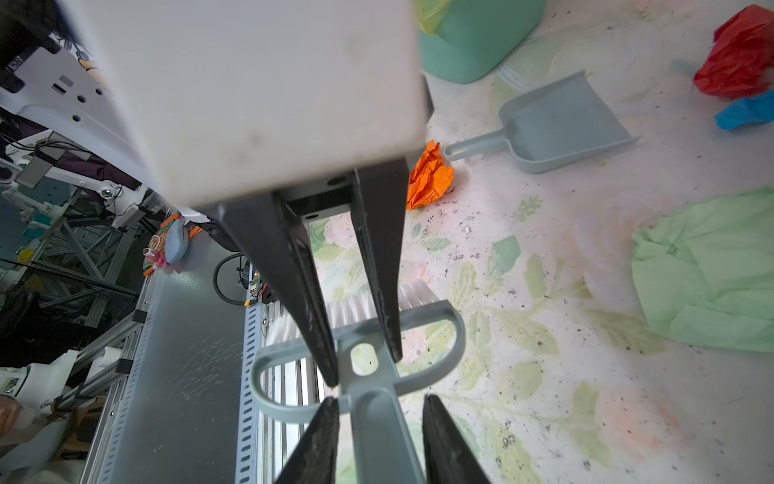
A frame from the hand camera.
Which way, right or left in the camera's view, would the grey-blue dustpan at (561, 122) move if kicked on the side turned away from the white bristles at (347, 309)?
(A) left
(B) right
Answer: A
Which way should the wrist shift in the image, left or right, to go from hovering above the grey-blue dustpan at (561, 122) to hovering above the white bristles at (347, 309)?
(A) right
(B) left
Answer: B
